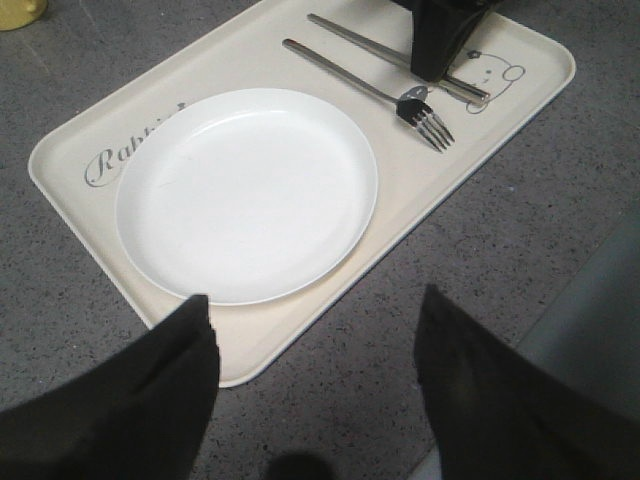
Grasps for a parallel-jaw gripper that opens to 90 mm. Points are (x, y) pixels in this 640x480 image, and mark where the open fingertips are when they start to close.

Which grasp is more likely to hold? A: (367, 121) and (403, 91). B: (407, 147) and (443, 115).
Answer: B

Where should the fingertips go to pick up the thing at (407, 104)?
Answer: [[398, 142], [438, 111]]

